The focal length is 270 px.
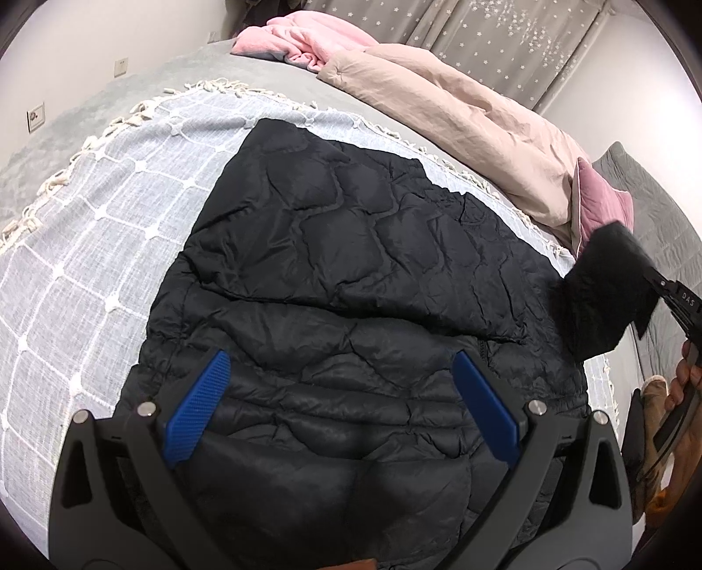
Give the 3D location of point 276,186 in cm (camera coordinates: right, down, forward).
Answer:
(-5.2, -7.4, 20.5)

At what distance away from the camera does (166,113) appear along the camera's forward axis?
0.850 ft

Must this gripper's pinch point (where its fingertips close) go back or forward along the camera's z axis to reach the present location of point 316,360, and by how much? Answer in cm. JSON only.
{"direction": "forward", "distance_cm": 3.3}

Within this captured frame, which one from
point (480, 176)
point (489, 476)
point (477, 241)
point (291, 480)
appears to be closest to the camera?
point (291, 480)

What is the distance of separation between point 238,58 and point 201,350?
73.8 centimetres

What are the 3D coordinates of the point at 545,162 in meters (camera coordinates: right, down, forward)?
(0.615, -0.347, 0.585)

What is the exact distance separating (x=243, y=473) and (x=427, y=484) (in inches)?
4.41

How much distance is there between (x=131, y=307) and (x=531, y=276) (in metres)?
0.515

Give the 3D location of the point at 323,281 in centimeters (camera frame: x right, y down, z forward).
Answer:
(-1.2, 0.2, 18.2)

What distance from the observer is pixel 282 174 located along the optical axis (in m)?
0.213

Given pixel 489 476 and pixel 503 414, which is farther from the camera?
pixel 489 476

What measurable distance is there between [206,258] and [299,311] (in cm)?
7.3

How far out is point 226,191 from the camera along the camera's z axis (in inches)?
7.51

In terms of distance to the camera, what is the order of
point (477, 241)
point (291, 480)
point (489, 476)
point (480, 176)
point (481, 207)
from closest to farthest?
point (291, 480) < point (489, 476) < point (477, 241) < point (481, 207) < point (480, 176)

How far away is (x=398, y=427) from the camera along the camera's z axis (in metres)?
0.156

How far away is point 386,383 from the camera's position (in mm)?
176

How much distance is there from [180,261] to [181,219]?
0.202 ft

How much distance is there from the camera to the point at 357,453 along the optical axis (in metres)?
0.139

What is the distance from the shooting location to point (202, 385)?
0.272ft

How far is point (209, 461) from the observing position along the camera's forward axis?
105mm

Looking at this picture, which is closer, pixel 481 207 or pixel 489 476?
pixel 489 476

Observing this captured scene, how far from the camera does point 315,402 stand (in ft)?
0.491

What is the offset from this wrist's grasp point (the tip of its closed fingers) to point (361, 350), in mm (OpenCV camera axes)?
(13, 14, 47)

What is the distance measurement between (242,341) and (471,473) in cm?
18.3

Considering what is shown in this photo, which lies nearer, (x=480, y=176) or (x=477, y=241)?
(x=477, y=241)

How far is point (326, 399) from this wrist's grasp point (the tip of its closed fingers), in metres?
0.046

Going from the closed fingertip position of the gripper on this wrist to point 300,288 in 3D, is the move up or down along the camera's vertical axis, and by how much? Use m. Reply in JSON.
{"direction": "up", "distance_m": 0.028}
